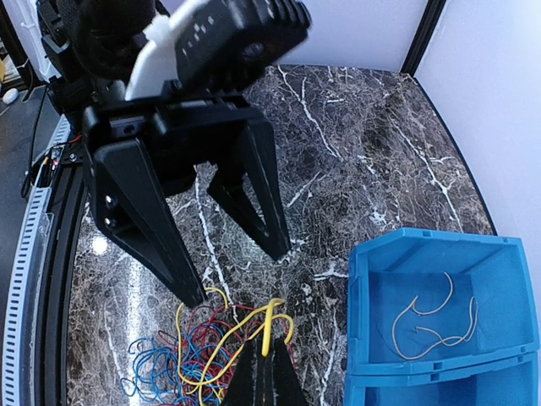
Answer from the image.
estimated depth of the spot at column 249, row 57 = 3.9 inches
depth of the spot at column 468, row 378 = 11.5 inches
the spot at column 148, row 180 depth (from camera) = 4.6 inches
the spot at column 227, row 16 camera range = 3.1 inches
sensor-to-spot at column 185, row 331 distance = 12.9 inches
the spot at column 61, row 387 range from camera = 10.5 inches
